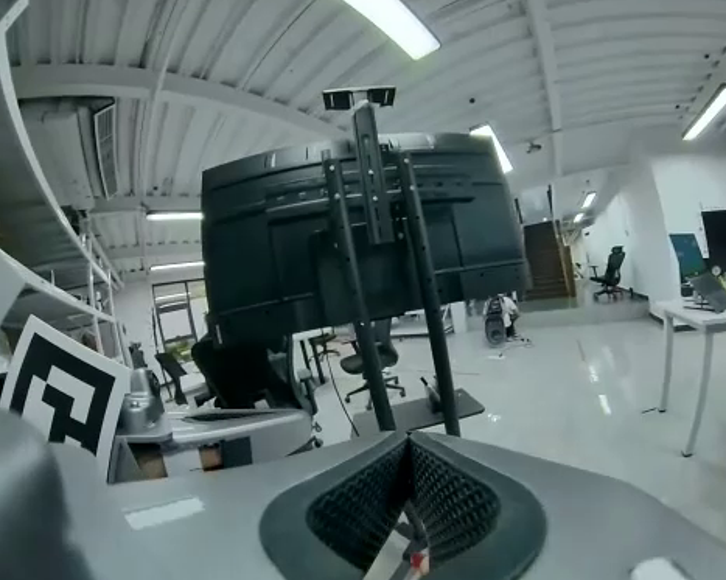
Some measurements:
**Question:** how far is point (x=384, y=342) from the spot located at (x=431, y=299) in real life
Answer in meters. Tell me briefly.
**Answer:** About 1.63m apart.

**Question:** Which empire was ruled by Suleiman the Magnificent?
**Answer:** The Ottoman Empire

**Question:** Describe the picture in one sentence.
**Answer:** A wide-angle view of a bright white office or workshop shows the back of a large black screen on a stand, with desks, office chairs and a shiny floor around it.

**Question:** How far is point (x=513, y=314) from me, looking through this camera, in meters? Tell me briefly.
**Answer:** 3.05m.

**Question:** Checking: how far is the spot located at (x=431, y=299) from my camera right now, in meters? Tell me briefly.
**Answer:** Estimated at 0.63m.

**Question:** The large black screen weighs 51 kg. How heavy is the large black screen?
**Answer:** 51 kg

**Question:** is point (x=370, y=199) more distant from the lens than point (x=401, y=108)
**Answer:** No.

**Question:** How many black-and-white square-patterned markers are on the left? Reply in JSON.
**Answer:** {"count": 1}

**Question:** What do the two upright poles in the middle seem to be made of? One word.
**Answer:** Metal

